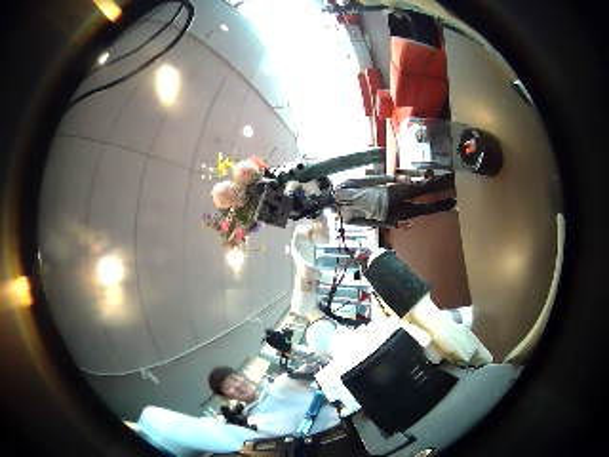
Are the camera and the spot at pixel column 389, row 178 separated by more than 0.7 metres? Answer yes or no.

Yes

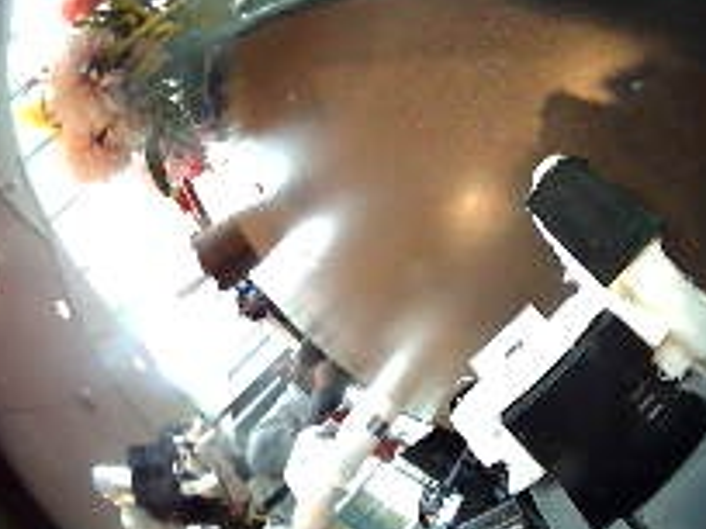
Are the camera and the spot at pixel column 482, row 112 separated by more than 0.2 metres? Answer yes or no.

No

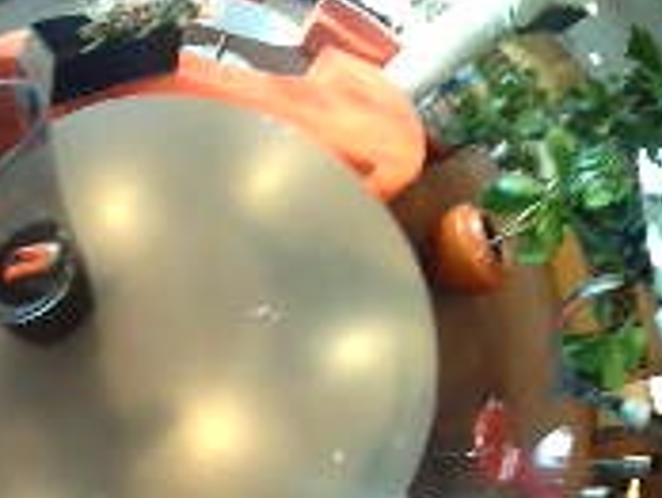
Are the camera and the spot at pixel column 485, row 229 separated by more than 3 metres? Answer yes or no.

No

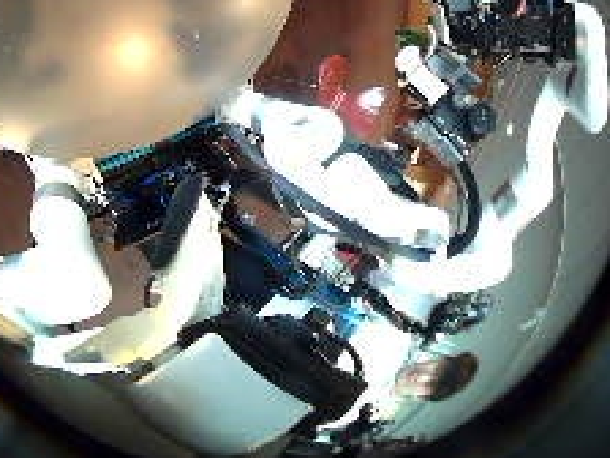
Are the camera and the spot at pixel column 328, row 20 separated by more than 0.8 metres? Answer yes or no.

Yes

